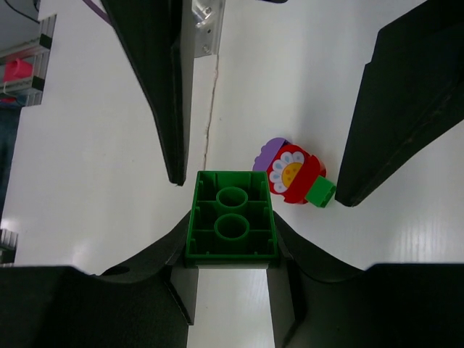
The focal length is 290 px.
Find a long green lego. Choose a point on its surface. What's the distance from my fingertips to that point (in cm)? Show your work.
Where the fingertips would meet: pixel (231, 219), depth: about 14.9 cm
Long green lego: pixel (230, 226), depth: about 11.3 cm
Forward = object depth - fingertip depth = 11.3 - 14.9 = -3.6 cm
Right of the fingertips: about 0.0 cm
Down from the fingertips: about -0.2 cm
Distance = sqrt(forward^2 + right^2 + down^2) = sqrt((-3.6)^2 + 0.0^2 + (-0.2)^2) = 3.6 cm
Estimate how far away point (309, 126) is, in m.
0.36
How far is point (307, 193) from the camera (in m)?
0.32
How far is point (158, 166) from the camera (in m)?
0.48
